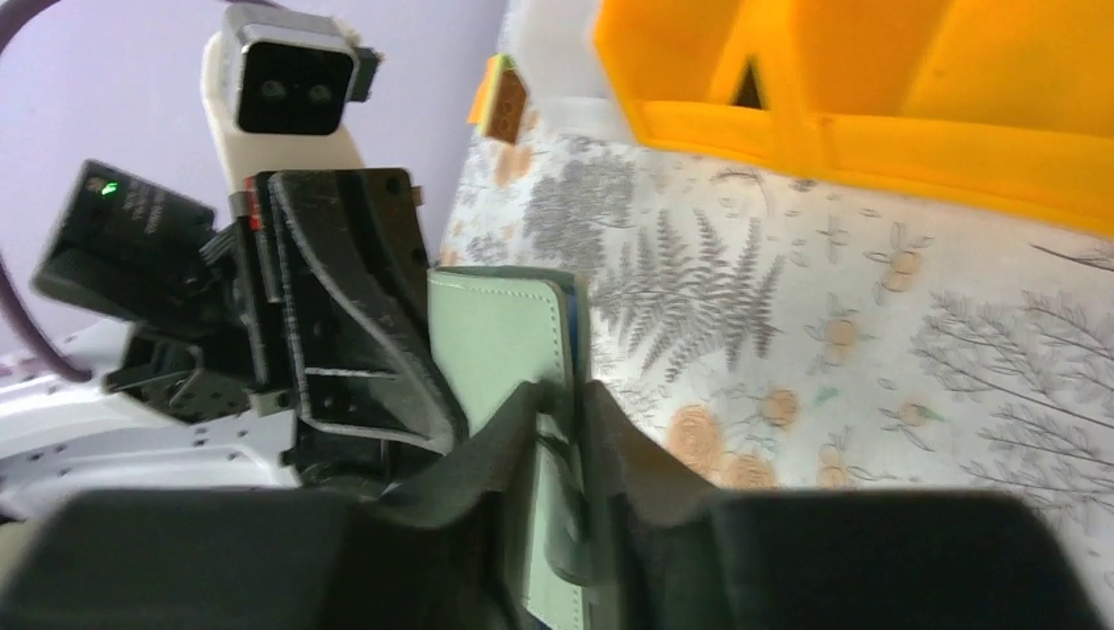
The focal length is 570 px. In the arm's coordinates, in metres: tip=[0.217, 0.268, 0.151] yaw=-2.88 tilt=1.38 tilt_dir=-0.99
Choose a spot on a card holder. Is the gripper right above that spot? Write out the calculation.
Card holder: pixel (493, 341)
Going straight down, the gripper lands at: (872, 429)
Offset right in the image ≈ -0.015 m
Offset up in the image ≈ 0.015 m
Image right, in the arm's axes = (cos(yaw), sin(yaw)) = (cos(-2.88), sin(-2.88)) = (-0.966, -0.259)
Image up, in the arm's axes = (-sin(yaw), cos(yaw)) = (0.259, -0.966)
Move = offset right × image right + offset up × image up = -0.015 × (-0.966, -0.259) + 0.015 × (0.259, -0.966) = (0.018, -0.011) m
New position = tip + move = (0.217, 0.268) + (0.018, -0.011) = (0.235, 0.257) m
Distance to move = √(0.018² + (-0.011)²) = 0.021 m
Lined up (within 0.02 m)? 0.021 ≥ 0.02, so no
